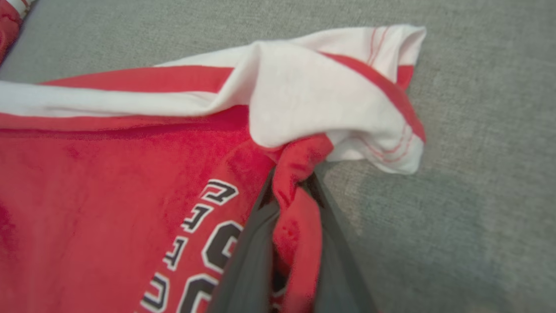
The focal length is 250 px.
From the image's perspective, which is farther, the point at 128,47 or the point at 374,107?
the point at 128,47

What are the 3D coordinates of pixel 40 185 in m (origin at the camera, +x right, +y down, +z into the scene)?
(-0.136, 0.017, 0.137)

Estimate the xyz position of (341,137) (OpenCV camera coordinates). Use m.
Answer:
(0.022, -0.007, 0.085)

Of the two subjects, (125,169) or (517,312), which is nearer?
(517,312)

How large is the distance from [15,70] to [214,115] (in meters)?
0.243

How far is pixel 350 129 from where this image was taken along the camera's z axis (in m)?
0.082

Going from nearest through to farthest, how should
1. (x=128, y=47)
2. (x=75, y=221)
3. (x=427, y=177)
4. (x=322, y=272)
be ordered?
(x=322, y=272) → (x=427, y=177) → (x=75, y=221) → (x=128, y=47)

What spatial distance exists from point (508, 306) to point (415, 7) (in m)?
0.111

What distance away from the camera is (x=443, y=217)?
0.077 m

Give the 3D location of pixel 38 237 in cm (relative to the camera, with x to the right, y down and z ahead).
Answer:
(-12.9, 4.4, 12.8)

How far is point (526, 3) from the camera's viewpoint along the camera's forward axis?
0.281 ft

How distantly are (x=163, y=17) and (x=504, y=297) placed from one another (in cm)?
21.0

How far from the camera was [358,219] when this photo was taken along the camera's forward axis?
8.6cm

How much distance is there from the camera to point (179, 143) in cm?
12.0

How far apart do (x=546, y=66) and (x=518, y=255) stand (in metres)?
0.064

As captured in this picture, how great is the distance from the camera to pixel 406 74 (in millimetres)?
91

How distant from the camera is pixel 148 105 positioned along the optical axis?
0.119 m

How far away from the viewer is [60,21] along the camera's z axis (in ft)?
0.675

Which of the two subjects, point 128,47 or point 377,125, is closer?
point 377,125

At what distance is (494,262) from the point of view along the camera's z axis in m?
0.070

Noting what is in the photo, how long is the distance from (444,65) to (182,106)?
0.110 m

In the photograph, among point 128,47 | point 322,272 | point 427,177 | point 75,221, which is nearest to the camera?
point 322,272

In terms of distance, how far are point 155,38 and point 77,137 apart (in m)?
0.075
